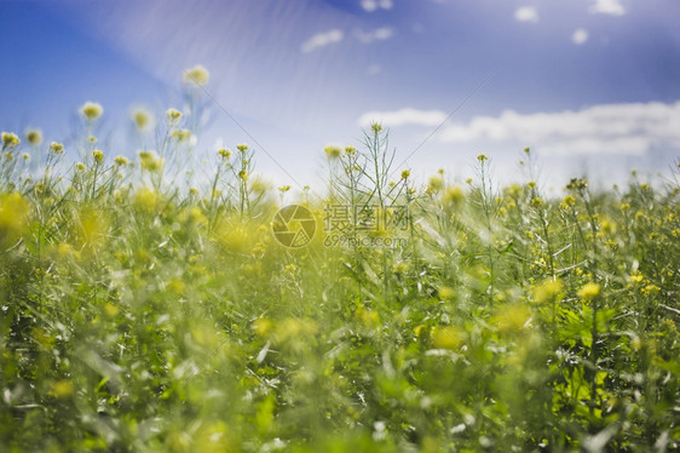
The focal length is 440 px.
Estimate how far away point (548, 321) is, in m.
0.498
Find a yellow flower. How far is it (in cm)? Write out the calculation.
Pixel: (512, 317)
Endpoints: (494, 320), (530, 314)
Span in the image = √((530 - 494)² + (320 - 314)²) = 36 px
Actual span ≈ 3.5 cm
Depth = focal length × actual span / span in the image = 440 × 3.5 / 36 = 42.8 cm
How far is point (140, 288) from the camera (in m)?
0.416
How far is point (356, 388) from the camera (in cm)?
46.3
